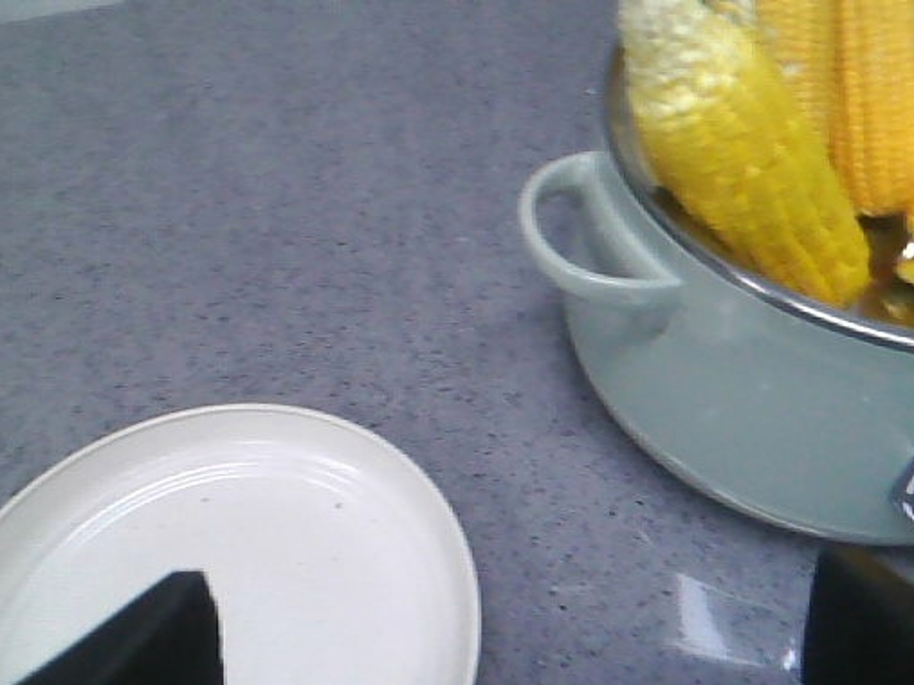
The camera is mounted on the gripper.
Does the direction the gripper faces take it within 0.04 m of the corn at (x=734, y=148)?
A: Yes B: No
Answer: B
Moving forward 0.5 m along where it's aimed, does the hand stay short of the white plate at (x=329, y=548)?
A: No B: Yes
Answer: A
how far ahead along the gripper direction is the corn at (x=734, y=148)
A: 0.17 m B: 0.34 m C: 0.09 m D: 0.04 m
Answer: A
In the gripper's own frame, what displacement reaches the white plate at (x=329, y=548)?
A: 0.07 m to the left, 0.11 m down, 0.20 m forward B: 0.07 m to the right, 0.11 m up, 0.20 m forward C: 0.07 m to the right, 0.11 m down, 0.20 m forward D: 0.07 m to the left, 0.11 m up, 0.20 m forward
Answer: A
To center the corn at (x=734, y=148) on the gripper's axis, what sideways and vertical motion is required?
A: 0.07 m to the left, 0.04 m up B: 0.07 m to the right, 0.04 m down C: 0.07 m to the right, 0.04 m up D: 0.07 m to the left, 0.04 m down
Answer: C
